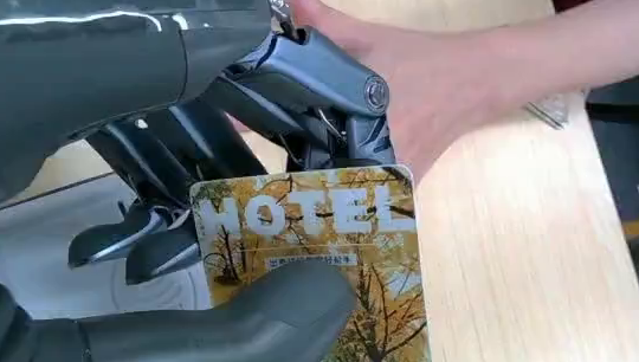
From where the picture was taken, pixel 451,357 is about 260 mm away.
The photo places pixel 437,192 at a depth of 293 mm.
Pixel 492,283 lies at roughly 297 mm from the camera.
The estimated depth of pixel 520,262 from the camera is 318 mm.
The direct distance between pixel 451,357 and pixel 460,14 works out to 237 mm.
